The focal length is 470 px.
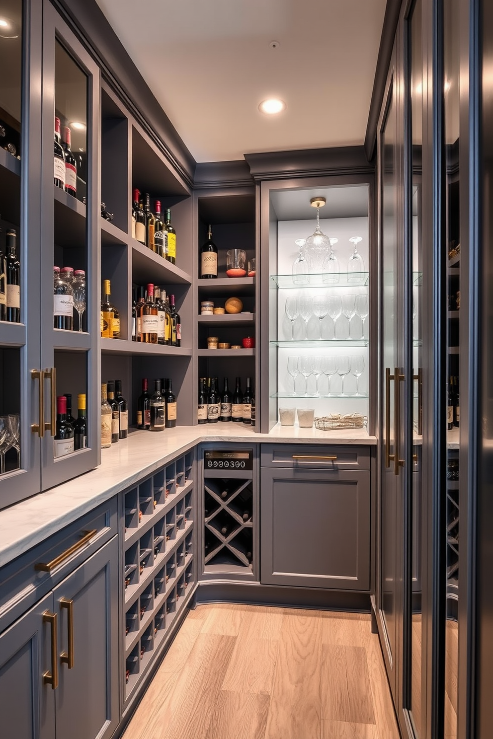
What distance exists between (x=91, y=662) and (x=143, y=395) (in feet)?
5.24

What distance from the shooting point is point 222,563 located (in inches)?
108

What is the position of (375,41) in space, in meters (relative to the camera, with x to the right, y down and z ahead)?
(0.48, -1.23, 1.76)

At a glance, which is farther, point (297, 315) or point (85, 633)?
point (297, 315)

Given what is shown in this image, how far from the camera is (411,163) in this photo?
1.40m

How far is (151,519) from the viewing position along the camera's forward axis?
1.92 metres

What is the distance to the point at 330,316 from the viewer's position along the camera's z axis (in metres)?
2.82

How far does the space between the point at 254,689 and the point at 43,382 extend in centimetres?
152

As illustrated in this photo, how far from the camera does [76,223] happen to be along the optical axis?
1584mm

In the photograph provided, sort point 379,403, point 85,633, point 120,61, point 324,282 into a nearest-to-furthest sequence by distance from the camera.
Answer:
point 85,633
point 120,61
point 379,403
point 324,282

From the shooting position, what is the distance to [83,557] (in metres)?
1.37

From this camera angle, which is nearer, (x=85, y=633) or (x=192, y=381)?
(x=85, y=633)

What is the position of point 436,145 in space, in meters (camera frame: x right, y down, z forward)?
(0.43, -0.51, 1.06)

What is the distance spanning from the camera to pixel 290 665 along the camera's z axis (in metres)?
2.08

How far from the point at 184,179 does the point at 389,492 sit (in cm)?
205

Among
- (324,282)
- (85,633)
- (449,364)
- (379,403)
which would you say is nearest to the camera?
(449,364)

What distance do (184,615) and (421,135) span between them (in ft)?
7.79

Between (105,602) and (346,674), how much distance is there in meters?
1.17

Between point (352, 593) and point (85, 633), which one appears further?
point (352, 593)

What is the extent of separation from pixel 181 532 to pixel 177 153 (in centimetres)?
199

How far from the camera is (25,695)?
109 centimetres

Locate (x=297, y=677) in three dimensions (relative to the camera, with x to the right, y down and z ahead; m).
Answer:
(0.22, 1.31, 2.00)

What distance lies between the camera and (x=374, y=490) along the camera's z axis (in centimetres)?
252
